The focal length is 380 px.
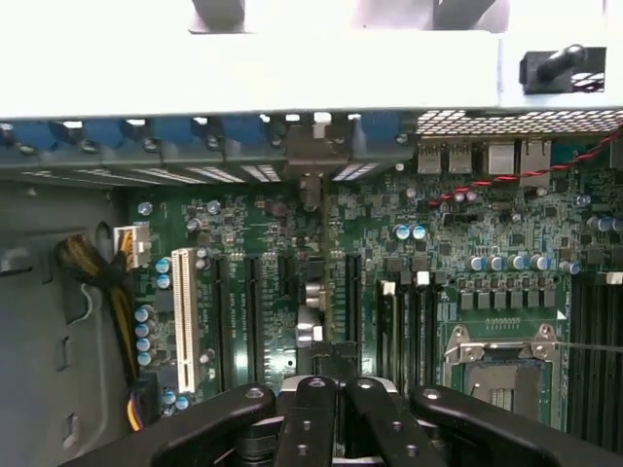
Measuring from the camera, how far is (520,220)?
0.235 m

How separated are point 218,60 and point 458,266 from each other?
0.200 metres

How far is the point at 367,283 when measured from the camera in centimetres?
23.7

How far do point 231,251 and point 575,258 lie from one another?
0.708 ft

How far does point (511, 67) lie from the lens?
84mm

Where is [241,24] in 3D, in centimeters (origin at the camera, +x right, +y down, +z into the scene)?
(-4.3, -13.5, 24.0)

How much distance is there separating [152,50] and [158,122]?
30mm

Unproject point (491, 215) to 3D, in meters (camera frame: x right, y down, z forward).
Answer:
(0.112, -0.014, 0.237)

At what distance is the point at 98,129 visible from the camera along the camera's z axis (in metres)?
0.111

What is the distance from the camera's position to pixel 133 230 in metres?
0.212

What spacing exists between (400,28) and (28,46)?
8.69 inches

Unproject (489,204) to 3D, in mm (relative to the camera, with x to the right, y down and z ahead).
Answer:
(111, -21, 236)

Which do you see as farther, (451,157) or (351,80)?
(451,157)

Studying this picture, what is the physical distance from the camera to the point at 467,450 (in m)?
0.093

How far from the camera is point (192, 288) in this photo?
0.752ft

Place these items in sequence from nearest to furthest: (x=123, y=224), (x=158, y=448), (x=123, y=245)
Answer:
1. (x=158, y=448)
2. (x=123, y=245)
3. (x=123, y=224)

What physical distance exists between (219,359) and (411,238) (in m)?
0.140

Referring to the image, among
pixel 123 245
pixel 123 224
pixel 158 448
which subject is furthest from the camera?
pixel 123 224

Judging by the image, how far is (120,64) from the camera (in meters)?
0.082

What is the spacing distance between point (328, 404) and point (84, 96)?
0.091 m

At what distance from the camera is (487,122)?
169mm

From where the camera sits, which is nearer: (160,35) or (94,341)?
(160,35)

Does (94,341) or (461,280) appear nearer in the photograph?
(94,341)
